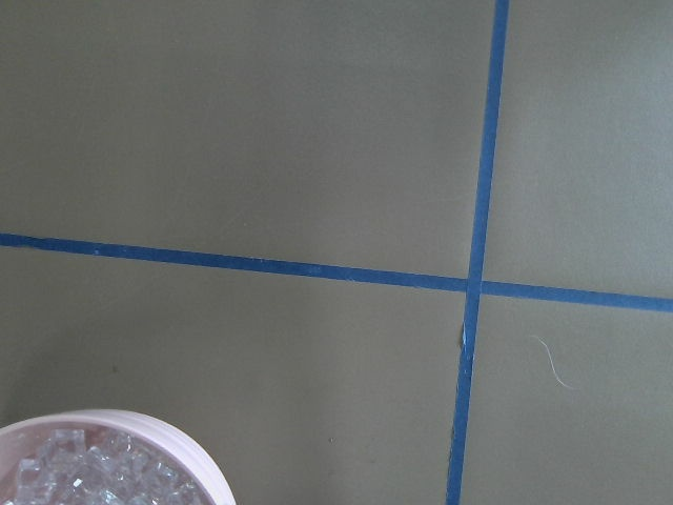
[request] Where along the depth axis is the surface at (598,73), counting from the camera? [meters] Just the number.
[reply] 0.368
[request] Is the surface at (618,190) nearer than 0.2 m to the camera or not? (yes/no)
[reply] No.
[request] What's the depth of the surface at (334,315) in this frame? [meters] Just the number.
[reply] 0.370
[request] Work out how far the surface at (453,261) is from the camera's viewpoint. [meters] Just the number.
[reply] 0.368
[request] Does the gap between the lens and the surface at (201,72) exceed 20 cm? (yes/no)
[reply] Yes.
